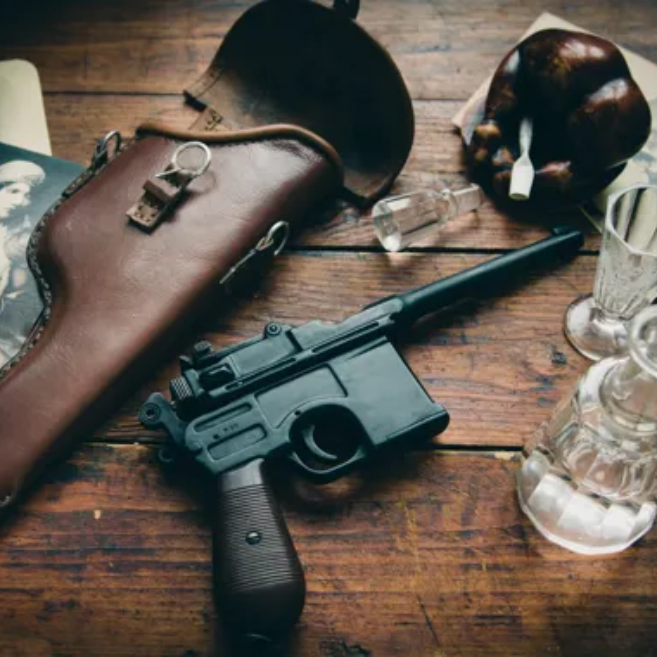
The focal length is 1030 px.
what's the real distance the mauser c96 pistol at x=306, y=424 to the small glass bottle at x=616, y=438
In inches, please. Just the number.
6.9
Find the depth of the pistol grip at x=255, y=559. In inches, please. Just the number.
21.5
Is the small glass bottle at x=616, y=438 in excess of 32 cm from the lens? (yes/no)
yes
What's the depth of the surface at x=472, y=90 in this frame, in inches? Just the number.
29.0
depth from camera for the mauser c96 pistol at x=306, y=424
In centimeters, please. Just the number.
60.4
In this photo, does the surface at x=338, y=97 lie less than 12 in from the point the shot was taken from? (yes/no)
no
